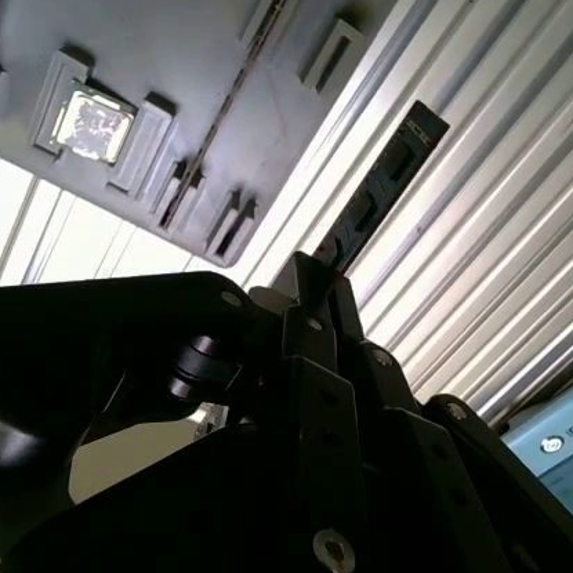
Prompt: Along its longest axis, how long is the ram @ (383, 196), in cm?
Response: Around 4.8 centimeters long.

